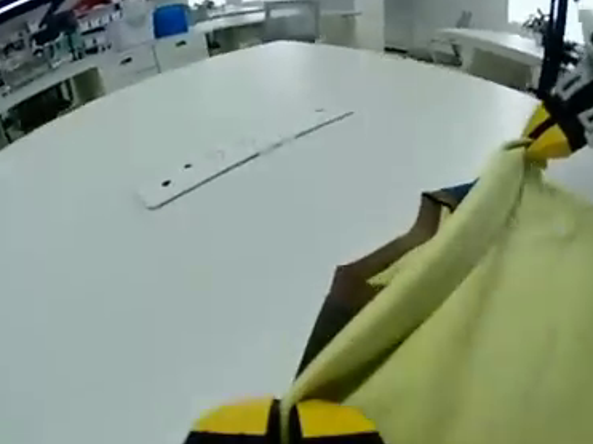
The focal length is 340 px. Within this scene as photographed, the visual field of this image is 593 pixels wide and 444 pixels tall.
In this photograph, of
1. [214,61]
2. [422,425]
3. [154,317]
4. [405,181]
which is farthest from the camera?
[214,61]

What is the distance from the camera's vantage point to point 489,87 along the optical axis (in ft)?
2.005

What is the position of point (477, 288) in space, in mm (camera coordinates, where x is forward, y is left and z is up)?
(184, -112, -38)

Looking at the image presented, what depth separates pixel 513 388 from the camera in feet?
0.440

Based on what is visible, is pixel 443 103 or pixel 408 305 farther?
pixel 443 103

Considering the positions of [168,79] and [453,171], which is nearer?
[453,171]

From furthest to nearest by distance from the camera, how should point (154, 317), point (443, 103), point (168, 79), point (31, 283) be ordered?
point (168, 79)
point (443, 103)
point (31, 283)
point (154, 317)

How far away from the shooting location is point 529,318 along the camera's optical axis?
0.543 feet

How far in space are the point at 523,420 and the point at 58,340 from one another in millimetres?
286

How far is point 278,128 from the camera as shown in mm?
406

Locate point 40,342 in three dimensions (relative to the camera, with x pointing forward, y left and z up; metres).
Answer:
(0.175, 0.178, -0.079)

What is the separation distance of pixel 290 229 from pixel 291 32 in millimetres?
2585

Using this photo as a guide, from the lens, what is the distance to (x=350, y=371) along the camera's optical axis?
0.447ft

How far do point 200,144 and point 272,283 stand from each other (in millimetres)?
241

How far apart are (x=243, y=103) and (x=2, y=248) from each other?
15.50 inches

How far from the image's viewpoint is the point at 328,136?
1.260ft

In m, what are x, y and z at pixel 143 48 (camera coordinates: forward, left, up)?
(1.835, 0.969, 1.160)

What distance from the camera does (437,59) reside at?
2.588 metres

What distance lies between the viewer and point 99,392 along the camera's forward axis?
0.150 m

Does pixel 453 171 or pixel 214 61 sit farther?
pixel 214 61

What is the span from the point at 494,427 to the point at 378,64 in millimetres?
742

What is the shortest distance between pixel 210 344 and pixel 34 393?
0.126 metres

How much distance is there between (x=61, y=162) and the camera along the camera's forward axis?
1.360 feet
